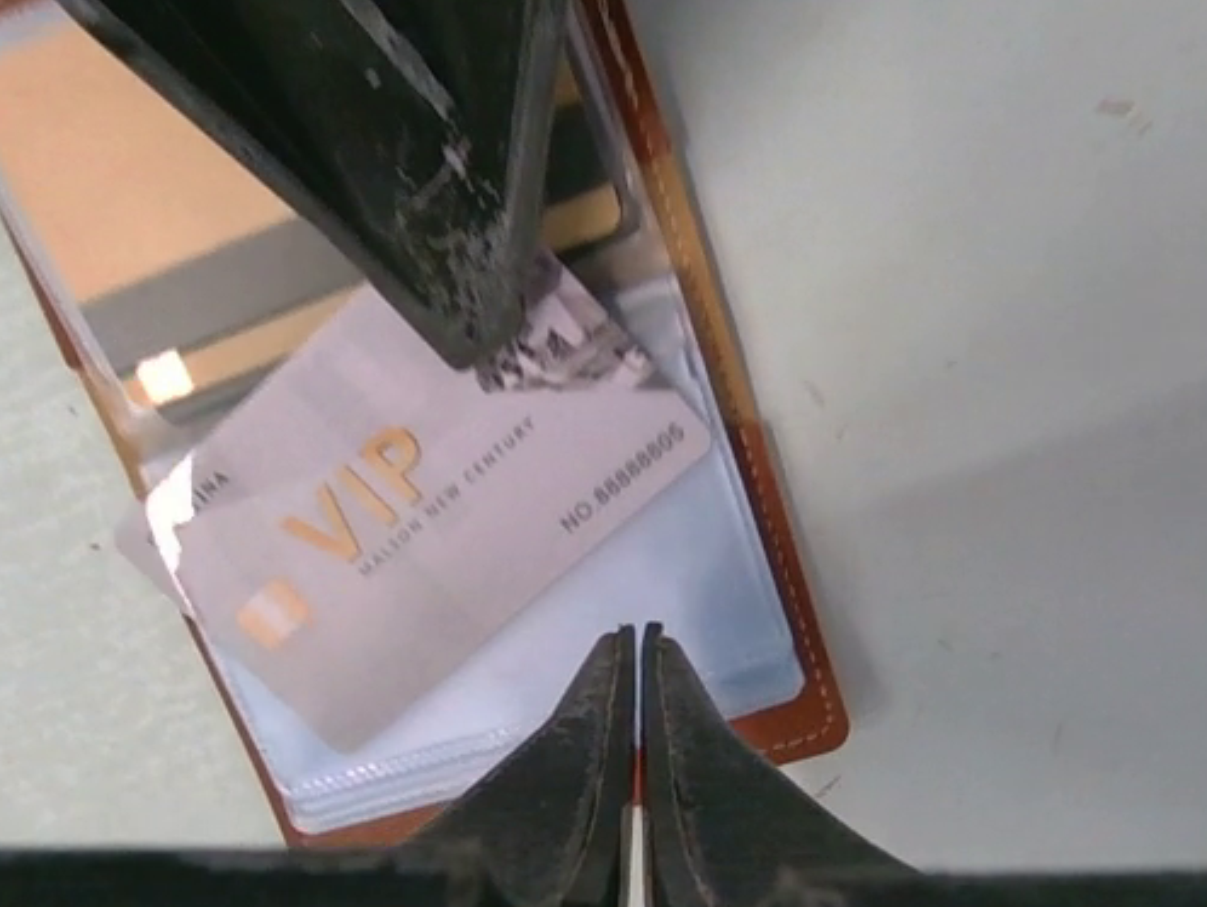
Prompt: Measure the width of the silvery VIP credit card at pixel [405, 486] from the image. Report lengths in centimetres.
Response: 5 centimetres

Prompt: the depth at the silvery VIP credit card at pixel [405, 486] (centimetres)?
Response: 17 centimetres

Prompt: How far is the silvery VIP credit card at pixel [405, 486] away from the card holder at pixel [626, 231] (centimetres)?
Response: 5 centimetres

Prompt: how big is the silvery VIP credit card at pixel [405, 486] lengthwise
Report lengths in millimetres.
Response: 84 millimetres

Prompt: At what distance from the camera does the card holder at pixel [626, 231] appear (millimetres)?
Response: 160 millimetres

